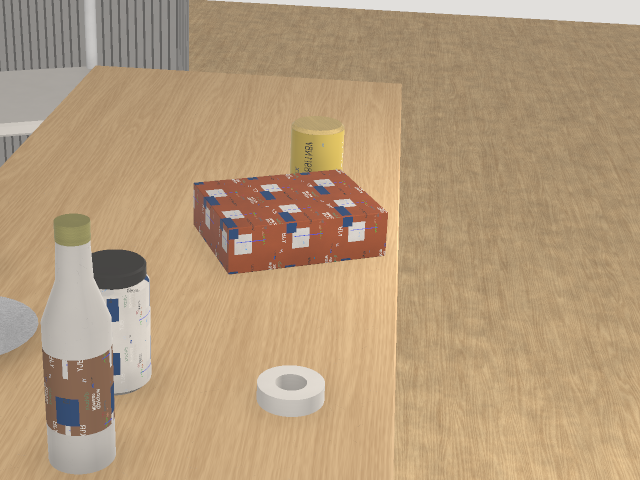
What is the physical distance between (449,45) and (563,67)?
538mm

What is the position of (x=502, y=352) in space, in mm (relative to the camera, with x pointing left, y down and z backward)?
(-409, 252, -2645)

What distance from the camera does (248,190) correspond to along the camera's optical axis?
152.8cm

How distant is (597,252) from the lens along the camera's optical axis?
318.1 cm

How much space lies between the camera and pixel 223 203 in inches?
58.38

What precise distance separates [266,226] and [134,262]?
30.7 centimetres

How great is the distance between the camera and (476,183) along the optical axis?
11.907ft

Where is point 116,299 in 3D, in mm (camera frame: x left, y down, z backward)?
(193, 56, -1120)

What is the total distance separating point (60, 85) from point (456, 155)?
1501mm

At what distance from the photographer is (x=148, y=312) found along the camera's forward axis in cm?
115.7

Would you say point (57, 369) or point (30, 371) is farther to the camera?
point (30, 371)

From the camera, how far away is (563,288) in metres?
2.965

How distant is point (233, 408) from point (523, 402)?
1.402m

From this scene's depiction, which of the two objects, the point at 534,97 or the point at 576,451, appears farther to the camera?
the point at 534,97

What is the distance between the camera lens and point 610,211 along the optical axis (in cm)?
346.1

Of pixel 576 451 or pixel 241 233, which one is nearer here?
pixel 241 233

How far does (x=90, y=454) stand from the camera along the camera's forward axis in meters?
1.039
